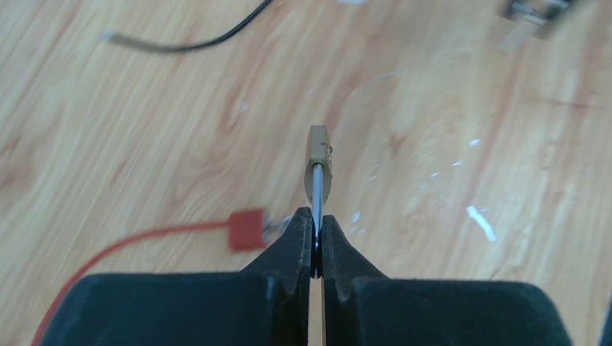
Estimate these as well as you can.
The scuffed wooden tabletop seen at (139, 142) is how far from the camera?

34.0cm

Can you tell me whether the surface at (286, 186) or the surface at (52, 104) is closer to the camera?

The surface at (286, 186)

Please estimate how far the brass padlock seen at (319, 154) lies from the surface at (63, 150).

32.2cm

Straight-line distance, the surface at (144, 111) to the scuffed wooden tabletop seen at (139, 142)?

3.3cm

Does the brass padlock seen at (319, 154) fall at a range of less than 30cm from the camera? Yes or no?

Yes

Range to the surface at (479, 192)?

28.6cm

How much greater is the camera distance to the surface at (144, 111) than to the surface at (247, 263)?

4.6cm

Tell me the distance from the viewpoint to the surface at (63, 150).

35.0cm

